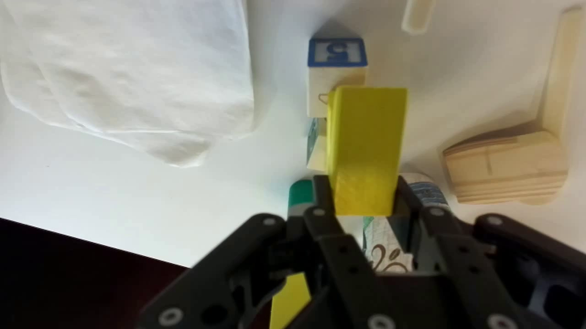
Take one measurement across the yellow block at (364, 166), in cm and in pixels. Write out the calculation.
Real size ≈ 5.8 cm
Edges: (363, 215), (368, 87)
Size in the image = √((368 − 363)² + (215 − 87)²) = 128 px
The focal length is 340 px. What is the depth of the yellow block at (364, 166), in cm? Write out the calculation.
Depth = focal length × real size / size in the image = 340 × 5.8 / 128 = 15.4 cm
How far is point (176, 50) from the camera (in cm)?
18.6
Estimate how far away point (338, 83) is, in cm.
16.5
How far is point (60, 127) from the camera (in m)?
0.23
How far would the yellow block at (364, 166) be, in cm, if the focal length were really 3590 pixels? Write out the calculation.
Depth = focal length × real size / size in the image = 3590 × 5.8 / 128 = 162.7 cm
